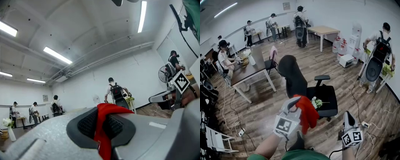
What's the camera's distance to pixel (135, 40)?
The depth is 2.68 m.

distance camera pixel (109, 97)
Depth: 2.84 m.

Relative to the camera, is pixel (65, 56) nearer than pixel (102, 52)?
Yes

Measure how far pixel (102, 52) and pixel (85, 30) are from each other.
My estimate is 1.72 m.

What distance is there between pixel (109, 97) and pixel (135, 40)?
It comes to 3.77 m.

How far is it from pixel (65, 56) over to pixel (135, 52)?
About 4.16 m apart.

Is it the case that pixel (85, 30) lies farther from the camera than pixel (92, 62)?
No

